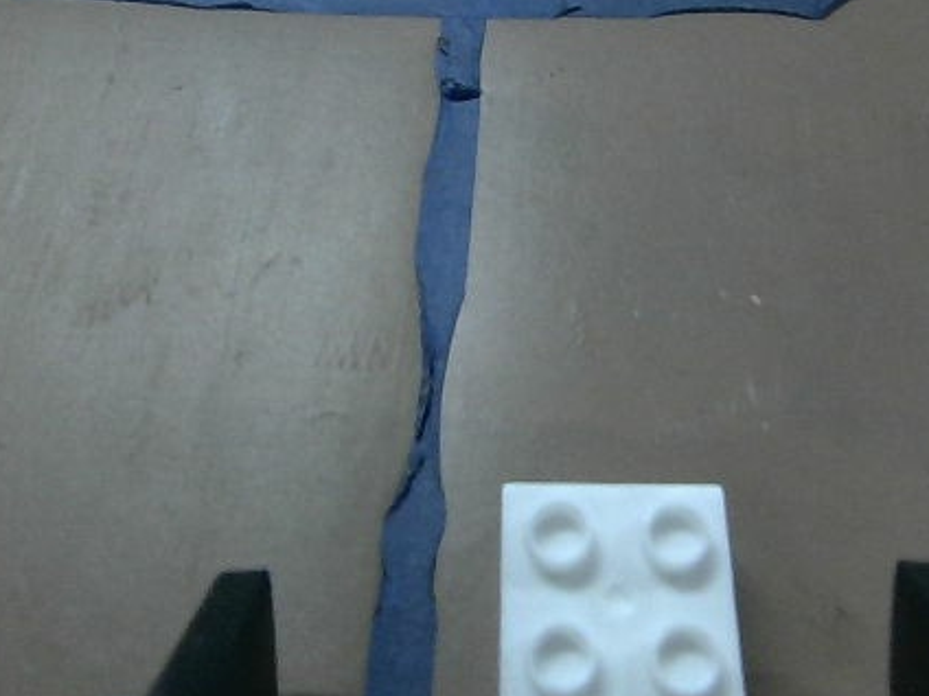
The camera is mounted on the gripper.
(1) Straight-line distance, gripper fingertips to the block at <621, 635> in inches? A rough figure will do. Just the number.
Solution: 1
